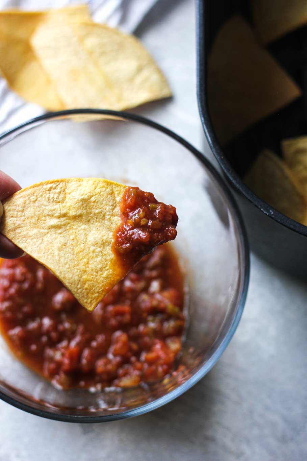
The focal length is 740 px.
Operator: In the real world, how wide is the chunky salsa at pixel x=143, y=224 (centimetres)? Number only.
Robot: 3.4
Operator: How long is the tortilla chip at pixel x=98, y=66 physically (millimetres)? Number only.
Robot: 92
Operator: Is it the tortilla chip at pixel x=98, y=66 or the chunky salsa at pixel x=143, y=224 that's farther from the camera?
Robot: tortilla chip
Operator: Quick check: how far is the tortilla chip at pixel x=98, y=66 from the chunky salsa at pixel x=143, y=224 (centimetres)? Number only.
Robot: 14.5
